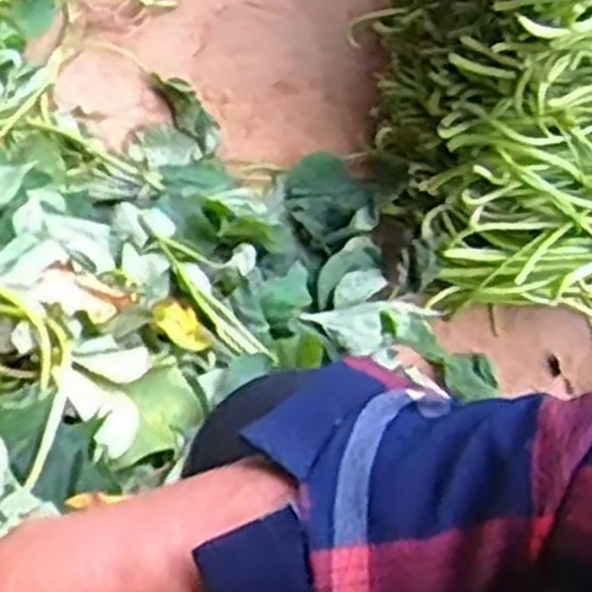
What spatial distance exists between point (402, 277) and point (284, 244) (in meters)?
0.12

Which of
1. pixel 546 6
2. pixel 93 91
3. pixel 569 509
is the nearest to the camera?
pixel 569 509

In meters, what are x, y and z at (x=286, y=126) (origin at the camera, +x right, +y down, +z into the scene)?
(-0.011, -0.183, 1.037)

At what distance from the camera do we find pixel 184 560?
34.8 centimetres

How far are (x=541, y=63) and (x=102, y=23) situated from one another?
487 millimetres

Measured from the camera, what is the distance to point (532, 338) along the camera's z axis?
3.058 feet

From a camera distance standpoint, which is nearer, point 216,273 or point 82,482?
point 82,482

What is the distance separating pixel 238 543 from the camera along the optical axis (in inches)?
13.34

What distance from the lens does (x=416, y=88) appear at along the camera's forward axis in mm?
942

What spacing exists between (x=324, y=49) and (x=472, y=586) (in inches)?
33.00

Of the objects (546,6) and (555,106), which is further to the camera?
(555,106)

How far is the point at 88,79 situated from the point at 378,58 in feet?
1.02

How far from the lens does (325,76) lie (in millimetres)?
1050

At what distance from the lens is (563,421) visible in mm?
338

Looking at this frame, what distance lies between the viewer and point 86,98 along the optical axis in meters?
1.02

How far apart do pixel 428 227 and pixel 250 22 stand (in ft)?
1.11

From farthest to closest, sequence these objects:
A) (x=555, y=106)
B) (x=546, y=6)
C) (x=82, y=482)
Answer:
1. (x=555, y=106)
2. (x=546, y=6)
3. (x=82, y=482)

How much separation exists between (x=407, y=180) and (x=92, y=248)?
0.32 metres

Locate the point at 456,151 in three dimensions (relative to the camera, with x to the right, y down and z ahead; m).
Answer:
(0.153, -0.138, 0.909)

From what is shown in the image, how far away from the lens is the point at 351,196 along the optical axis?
3.164 feet

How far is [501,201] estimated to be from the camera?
35.89 inches

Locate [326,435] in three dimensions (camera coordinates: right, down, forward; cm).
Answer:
(1.2, 5.2, 37.0)

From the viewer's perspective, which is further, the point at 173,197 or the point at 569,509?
the point at 173,197
